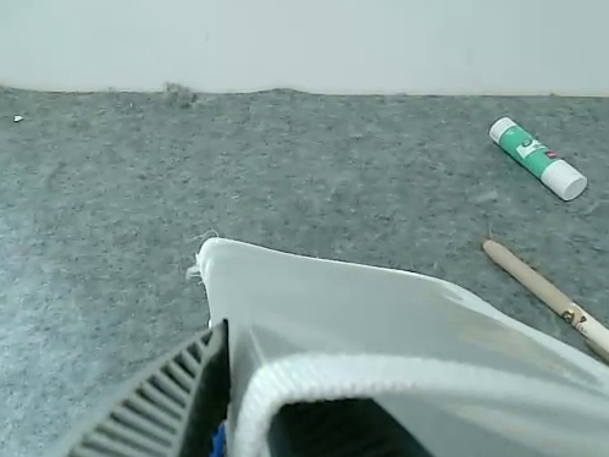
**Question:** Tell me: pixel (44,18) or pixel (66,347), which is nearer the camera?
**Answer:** Pretty sure it's pixel (66,347).

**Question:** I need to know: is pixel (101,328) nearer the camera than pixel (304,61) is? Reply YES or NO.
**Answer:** YES

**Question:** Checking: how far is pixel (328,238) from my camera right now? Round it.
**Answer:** Looks like 0.34 m.

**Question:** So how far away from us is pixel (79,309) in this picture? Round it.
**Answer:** Around 0.32 m.

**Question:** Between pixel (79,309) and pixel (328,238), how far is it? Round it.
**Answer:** They're about 0.15 m apart.

